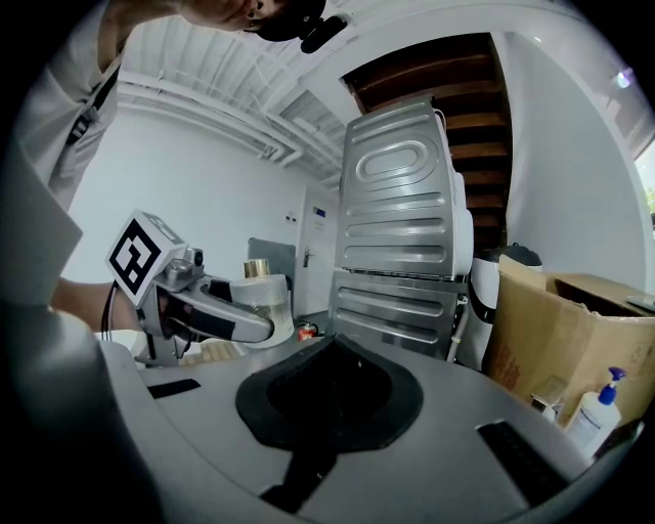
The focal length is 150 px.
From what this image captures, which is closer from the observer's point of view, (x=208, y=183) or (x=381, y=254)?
(x=381, y=254)

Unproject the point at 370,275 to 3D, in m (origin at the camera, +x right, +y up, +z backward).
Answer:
(0.147, -0.058, -0.578)

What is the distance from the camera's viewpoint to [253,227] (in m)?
1.73

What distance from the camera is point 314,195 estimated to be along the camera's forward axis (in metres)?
2.47

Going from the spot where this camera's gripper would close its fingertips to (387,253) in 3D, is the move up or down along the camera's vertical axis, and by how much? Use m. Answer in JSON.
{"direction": "up", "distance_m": 0.080}

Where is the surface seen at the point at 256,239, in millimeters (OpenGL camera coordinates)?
(-844, 231, -1604)

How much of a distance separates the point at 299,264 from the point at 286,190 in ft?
3.60

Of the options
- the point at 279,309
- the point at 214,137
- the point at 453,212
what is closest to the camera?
the point at 279,309

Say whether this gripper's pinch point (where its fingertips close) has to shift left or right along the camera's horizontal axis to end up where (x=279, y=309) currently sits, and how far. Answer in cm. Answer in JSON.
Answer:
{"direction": "left", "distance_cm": 4.8}

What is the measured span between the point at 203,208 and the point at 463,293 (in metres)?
2.05

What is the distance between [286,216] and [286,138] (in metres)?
1.00

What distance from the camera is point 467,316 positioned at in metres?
0.41

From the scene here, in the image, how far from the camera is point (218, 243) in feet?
4.68

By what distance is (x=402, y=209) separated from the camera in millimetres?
516

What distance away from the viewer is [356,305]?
0.61 metres

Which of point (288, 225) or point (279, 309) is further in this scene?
point (288, 225)

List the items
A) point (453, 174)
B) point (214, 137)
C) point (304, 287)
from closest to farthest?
1. point (453, 174)
2. point (214, 137)
3. point (304, 287)

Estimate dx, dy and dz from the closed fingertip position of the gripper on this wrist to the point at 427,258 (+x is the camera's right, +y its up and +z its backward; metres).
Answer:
(0.315, 0.061, -0.349)

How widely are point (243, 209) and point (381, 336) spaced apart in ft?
6.12

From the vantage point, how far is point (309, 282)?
246.0cm

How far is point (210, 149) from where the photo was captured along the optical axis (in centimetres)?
123.0

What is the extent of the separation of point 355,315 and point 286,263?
1.49 meters

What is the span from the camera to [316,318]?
2.38 meters

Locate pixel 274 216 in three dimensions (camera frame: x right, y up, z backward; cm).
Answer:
(-76.9, 59.2, -194.7)

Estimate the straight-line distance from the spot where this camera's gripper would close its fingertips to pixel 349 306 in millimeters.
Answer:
545

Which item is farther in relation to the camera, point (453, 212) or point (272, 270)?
point (272, 270)

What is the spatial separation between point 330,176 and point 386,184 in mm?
2293
